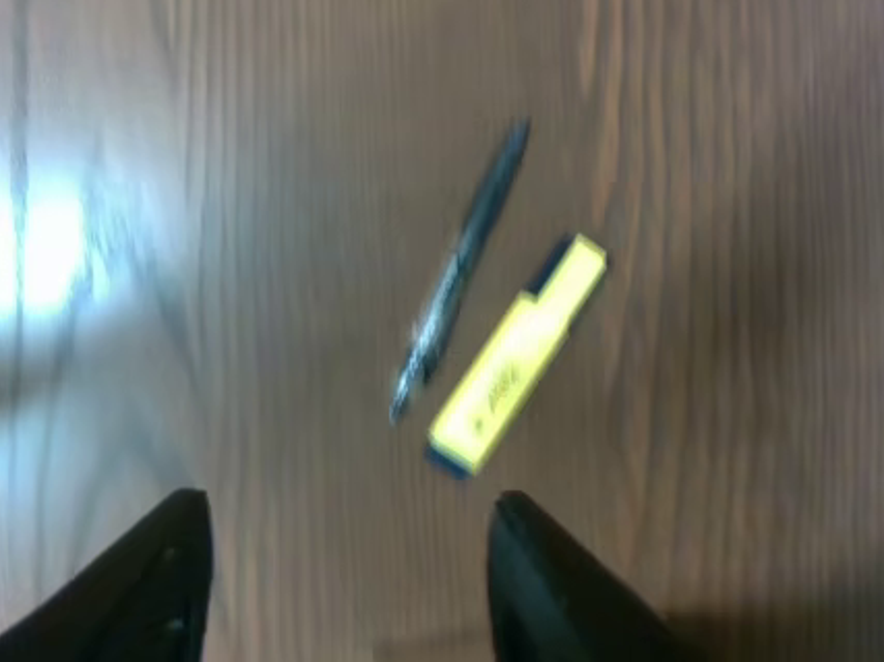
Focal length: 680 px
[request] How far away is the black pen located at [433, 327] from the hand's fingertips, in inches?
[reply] 8.1 in
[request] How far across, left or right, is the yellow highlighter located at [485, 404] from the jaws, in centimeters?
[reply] 6.1 cm right
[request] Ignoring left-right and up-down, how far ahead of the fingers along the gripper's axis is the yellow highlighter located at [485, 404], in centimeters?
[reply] 16.9 cm
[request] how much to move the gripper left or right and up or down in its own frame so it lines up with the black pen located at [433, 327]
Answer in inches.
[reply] 1.6 in right, then 2.9 in down
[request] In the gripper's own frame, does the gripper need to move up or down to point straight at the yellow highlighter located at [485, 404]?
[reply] down
